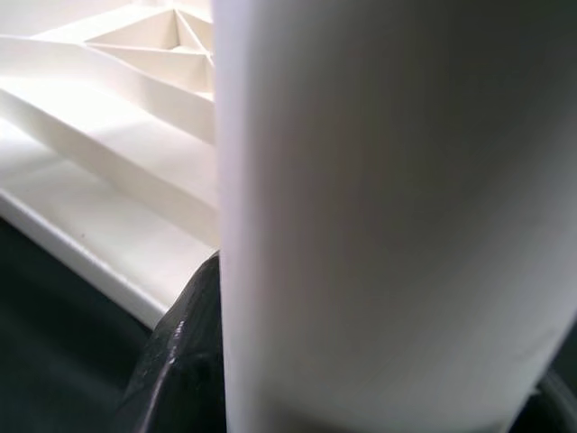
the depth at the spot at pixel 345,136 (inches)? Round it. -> 2 inches
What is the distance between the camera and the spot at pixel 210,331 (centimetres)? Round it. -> 6 centimetres
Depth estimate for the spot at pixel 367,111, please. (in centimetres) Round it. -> 5 centimetres
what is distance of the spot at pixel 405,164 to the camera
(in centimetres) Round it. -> 5 centimetres
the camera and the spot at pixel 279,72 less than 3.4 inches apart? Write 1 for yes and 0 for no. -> 1
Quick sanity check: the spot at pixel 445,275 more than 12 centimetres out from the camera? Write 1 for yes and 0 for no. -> 0
